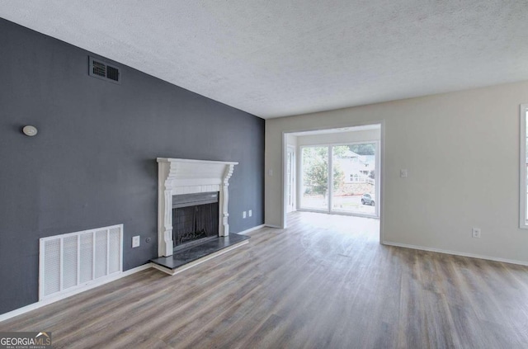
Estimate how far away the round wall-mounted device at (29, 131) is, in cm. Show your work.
Opposite edges: (21, 130), (38, 130)
Physical span ≈ 14.6 cm
Span in pixels = 38 - 21 = 17 px
Focal length ≈ 230 px
Depth = focal length × physical span / span in pixels = 230 × 14.6 / 17 = 197.5 cm
